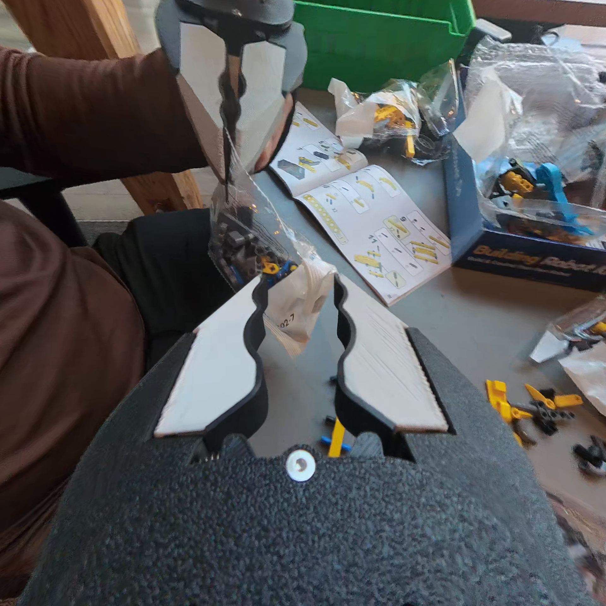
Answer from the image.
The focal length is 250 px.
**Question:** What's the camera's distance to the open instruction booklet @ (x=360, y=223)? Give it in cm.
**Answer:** It's roughly 31.0 cm from the lens.

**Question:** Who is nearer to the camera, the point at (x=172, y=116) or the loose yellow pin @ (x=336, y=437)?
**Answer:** Should be the loose yellow pin @ (x=336, y=437).

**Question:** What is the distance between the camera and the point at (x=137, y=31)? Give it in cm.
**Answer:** About 204.8 cm from the camera.

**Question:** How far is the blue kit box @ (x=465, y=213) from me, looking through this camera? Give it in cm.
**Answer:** Depth: 28.3 cm.

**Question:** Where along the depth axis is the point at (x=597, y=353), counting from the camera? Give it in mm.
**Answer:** Roughly 224 mm.

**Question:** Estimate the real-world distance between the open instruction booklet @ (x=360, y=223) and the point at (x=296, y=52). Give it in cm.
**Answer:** 17.7 cm or so.

